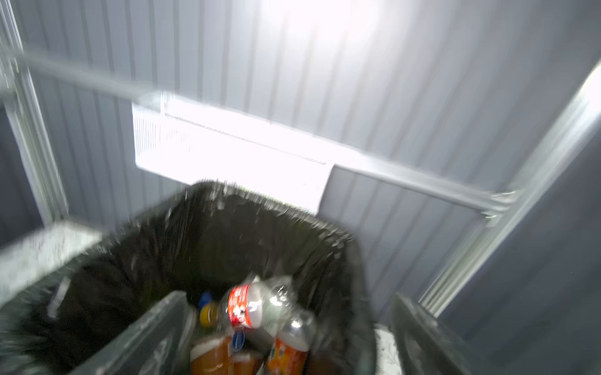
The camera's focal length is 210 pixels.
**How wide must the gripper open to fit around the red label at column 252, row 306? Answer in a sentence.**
Edge to edge, the red label at column 252, row 306 spans 5.6 cm.

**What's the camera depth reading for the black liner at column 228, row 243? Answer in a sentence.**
The depth of the black liner at column 228, row 243 is 42.4 cm.

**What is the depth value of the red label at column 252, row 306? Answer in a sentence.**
The red label at column 252, row 306 lies at roughly 31.9 cm from the camera.

